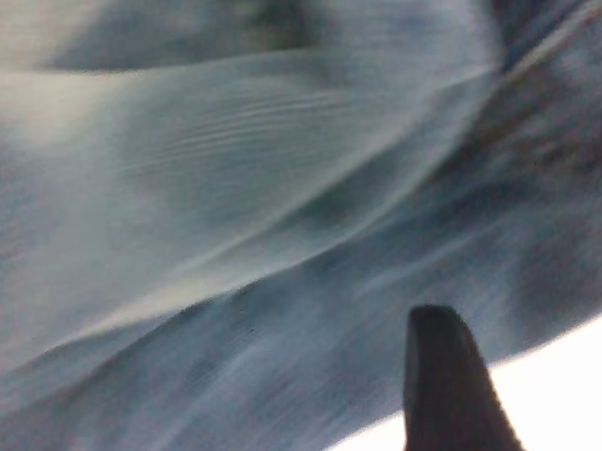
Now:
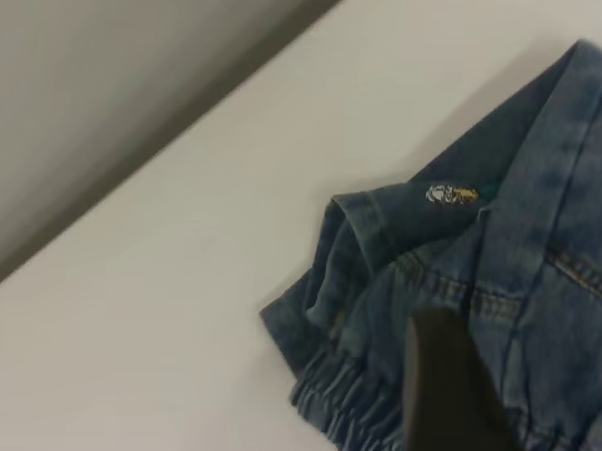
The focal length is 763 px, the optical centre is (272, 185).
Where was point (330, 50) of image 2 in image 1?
out of view
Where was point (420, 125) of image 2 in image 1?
out of view
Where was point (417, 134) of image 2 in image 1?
out of view
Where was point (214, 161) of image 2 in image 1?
out of view
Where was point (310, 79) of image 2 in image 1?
out of view
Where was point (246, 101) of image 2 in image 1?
out of view
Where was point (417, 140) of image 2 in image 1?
out of view
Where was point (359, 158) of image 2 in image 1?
out of view
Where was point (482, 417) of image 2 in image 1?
on the gripper
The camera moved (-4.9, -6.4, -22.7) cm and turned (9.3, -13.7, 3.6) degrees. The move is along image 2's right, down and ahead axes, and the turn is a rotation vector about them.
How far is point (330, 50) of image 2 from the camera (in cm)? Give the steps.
Match in image 1: out of view, so can't triangulate
Estimated depth ~ 38.2 cm
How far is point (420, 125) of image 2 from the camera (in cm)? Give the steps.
Match in image 1: out of view, so can't triangulate
Estimated depth ~ 36.1 cm
